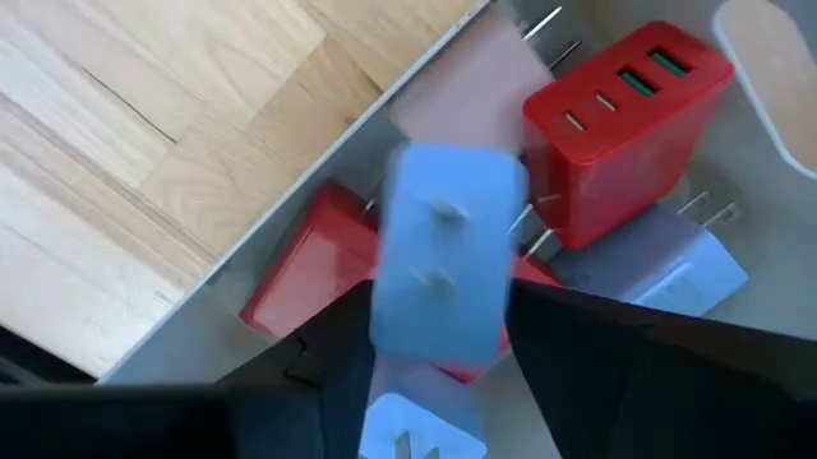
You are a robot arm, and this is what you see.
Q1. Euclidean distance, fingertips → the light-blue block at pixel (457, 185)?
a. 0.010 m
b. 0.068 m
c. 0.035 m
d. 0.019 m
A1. c

